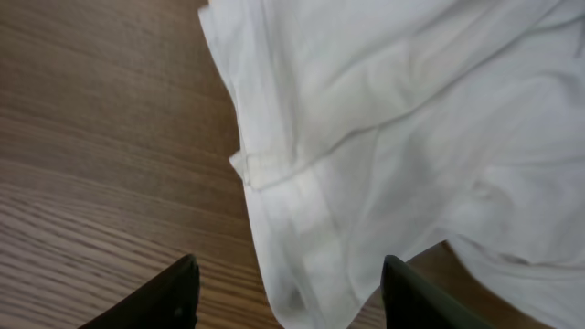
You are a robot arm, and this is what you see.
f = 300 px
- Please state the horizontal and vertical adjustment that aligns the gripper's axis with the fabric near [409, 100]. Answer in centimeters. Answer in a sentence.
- The gripper should go 8.0 centimetres right and 2.3 centimetres up.
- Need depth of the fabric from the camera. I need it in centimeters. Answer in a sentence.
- The camera is 20.2 centimetres from the fabric.
